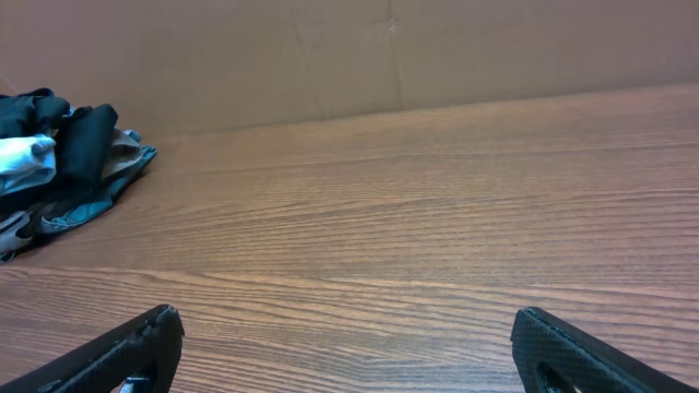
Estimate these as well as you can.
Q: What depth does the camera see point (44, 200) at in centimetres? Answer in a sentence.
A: Point (44, 200) sits 48.0 centimetres from the camera.
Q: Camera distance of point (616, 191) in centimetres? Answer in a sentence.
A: From where the picture was taken, point (616, 191) is about 34.8 centimetres away.
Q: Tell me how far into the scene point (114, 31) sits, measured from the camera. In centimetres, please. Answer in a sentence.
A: The estimated depth of point (114, 31) from the camera is 62.9 centimetres.
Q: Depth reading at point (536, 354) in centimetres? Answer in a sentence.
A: From the lens, point (536, 354) is about 8.4 centimetres away.
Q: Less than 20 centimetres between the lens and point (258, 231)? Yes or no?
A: No
